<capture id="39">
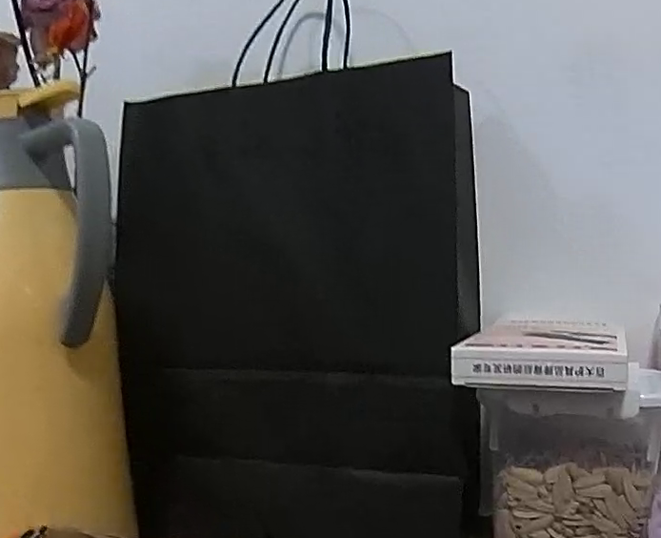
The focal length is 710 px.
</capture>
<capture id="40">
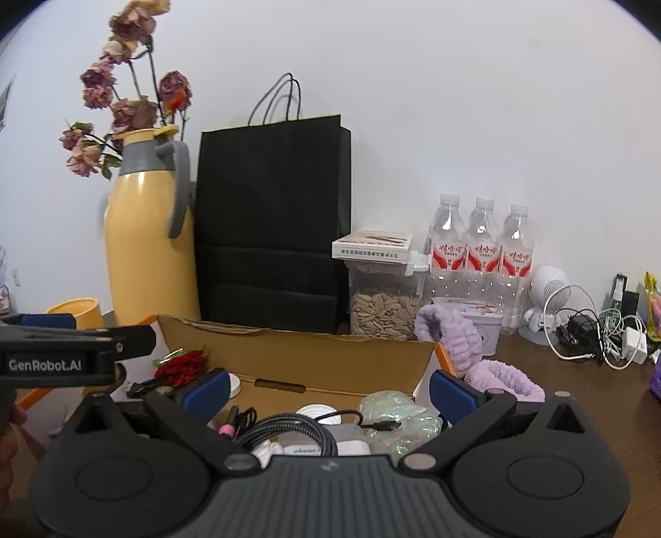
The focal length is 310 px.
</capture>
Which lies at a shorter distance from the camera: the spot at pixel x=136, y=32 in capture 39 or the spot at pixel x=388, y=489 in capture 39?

the spot at pixel x=388, y=489 in capture 39

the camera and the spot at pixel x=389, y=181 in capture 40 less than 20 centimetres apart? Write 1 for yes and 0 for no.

0

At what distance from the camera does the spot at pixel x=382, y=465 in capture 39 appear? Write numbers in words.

forty-four centimetres

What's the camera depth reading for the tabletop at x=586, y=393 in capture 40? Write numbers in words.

twenty-nine centimetres

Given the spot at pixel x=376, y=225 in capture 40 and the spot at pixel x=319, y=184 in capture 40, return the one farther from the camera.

the spot at pixel x=376, y=225 in capture 40

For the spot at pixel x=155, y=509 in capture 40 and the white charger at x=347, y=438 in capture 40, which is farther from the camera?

the white charger at x=347, y=438 in capture 40

